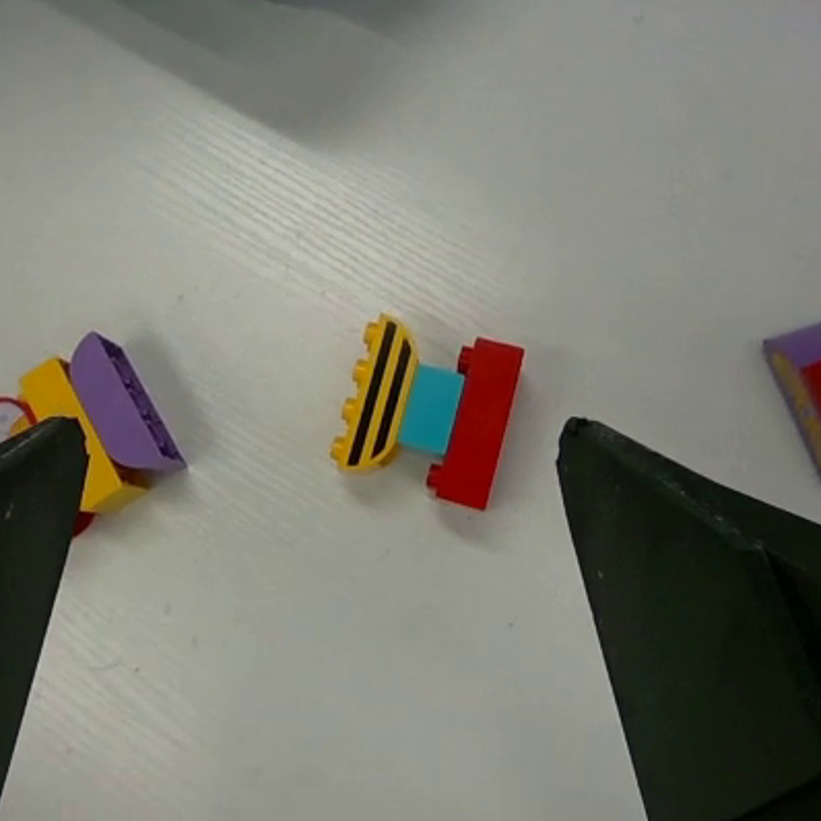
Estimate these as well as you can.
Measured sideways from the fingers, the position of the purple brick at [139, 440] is 7 cm left.
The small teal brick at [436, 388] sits 17 cm from the gripper's fingertips.
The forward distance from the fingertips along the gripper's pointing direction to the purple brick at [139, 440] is 9 cm.
